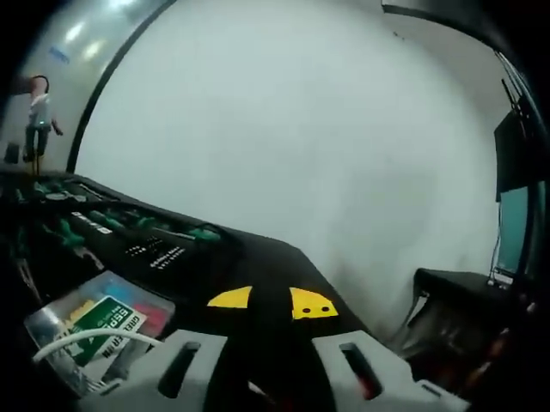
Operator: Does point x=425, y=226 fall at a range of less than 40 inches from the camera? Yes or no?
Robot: Yes.
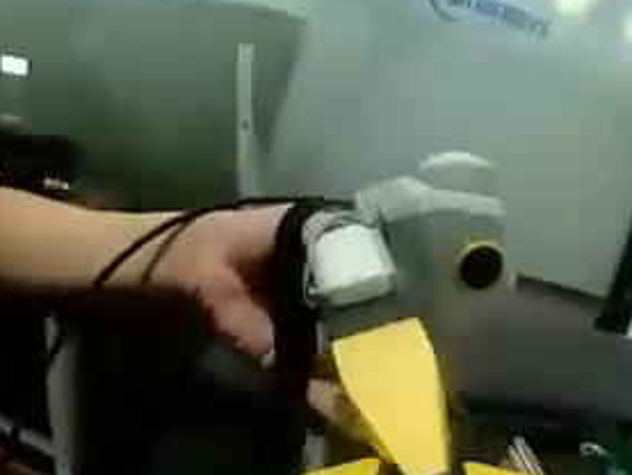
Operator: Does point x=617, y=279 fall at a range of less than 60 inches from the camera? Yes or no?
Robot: Yes.
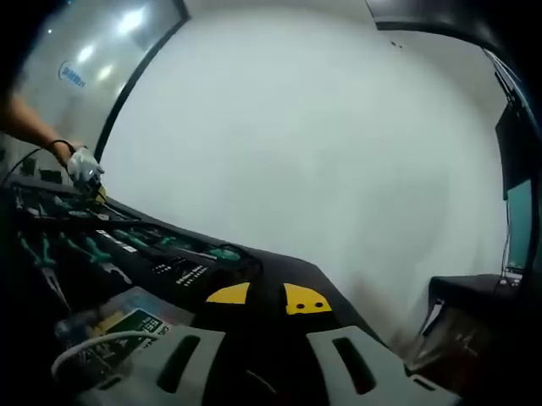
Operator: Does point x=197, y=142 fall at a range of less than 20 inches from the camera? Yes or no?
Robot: No.
